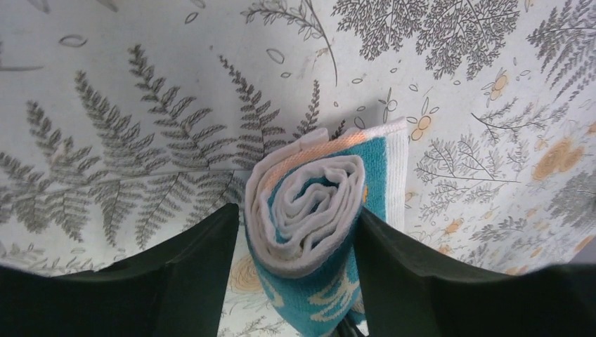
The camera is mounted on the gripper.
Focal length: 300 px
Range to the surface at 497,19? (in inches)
About 6.4 in
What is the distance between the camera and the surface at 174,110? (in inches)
About 4.6 in
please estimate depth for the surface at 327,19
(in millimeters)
About 123 mm
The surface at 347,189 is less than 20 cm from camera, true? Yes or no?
Yes
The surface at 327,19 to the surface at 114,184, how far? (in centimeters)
About 11.0 cm
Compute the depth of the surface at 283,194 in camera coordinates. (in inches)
About 5.0 in
